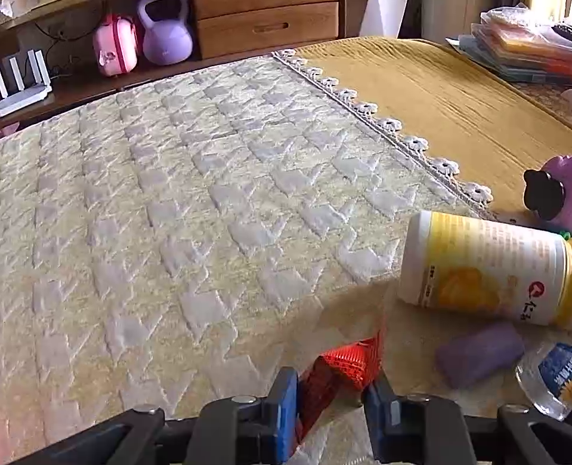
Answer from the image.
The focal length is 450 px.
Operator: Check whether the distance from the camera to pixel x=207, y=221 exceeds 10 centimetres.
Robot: yep
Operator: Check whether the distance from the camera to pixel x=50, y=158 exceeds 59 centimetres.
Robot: nope
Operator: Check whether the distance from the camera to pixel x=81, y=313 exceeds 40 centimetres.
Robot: nope
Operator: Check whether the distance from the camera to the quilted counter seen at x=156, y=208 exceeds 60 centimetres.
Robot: nope
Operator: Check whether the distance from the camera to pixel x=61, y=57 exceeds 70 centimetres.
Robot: yep
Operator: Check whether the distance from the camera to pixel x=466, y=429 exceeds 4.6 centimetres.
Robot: yep
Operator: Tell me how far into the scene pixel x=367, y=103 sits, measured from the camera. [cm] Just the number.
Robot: 38.5
